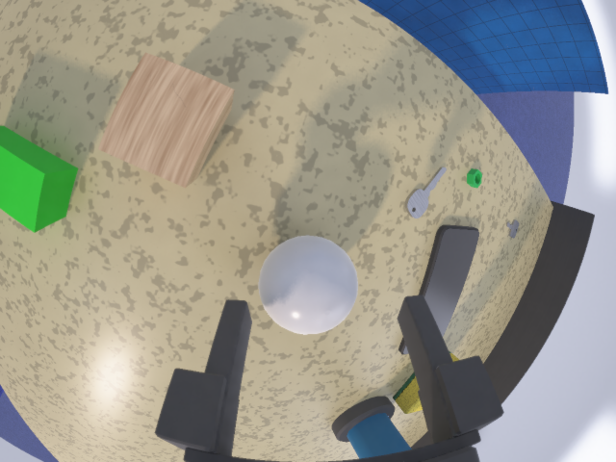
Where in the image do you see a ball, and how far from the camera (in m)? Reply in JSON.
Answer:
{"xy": [308, 285], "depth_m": 0.111}

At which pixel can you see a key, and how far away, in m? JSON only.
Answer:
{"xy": [422, 195], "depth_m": 0.180}

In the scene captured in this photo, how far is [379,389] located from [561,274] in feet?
1.374

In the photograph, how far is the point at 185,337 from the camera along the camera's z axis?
15.3 centimetres

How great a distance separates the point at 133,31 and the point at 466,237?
31.6cm

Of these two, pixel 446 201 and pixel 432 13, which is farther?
pixel 432 13

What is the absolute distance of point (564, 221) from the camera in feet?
0.983

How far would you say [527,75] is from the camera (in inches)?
13.29

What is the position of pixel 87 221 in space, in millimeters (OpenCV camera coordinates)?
(-137, -6, 109)

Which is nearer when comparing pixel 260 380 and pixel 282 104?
pixel 282 104

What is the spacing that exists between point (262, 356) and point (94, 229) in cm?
15.5

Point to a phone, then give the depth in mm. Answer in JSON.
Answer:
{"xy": [447, 272], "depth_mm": 214}

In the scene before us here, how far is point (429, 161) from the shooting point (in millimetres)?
178

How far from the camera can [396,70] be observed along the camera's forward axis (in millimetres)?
146

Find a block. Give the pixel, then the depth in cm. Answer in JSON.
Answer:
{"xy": [166, 119], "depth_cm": 7.8}

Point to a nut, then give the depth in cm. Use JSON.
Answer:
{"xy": [472, 178], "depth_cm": 19.3}

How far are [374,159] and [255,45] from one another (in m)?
0.108

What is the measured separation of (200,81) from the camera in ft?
0.256

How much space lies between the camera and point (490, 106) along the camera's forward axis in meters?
1.263

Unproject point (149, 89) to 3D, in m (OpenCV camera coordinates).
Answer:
(-0.062, -0.056, 0.072)

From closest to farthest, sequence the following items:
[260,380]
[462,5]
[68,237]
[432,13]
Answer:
[68,237]
[260,380]
[462,5]
[432,13]

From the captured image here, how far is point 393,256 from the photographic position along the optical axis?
7.56 inches
